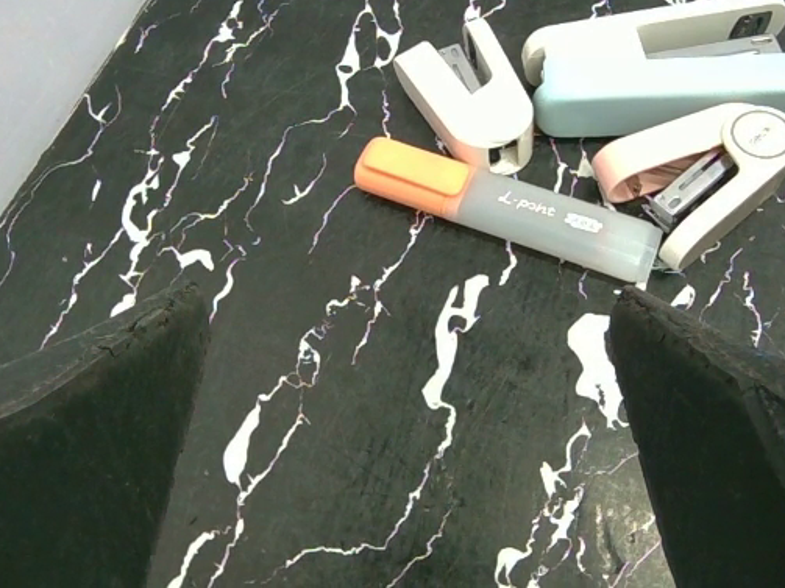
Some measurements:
With the gripper as reference, the staplers at (659, 74) sits to the right.
Along the tool axis, the staplers at (659, 74) sits beyond the tool tip by 120 mm.
